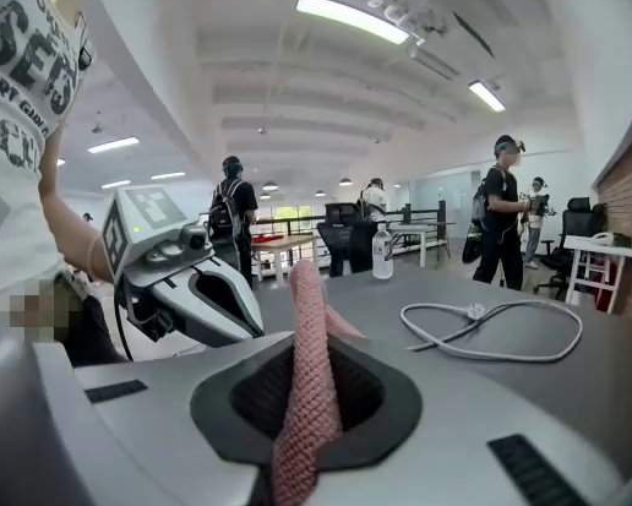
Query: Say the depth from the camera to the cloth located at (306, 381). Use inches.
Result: It's roughly 2.9 in from the lens.
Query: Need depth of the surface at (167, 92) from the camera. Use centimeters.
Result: About 111.2 cm from the camera.
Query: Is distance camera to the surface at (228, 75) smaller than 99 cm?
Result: no
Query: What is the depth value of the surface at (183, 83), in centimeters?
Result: Somewhere near 139.5 cm.
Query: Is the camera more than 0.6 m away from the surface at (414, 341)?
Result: no
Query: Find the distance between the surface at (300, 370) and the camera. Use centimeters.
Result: The depth is 7.8 cm.
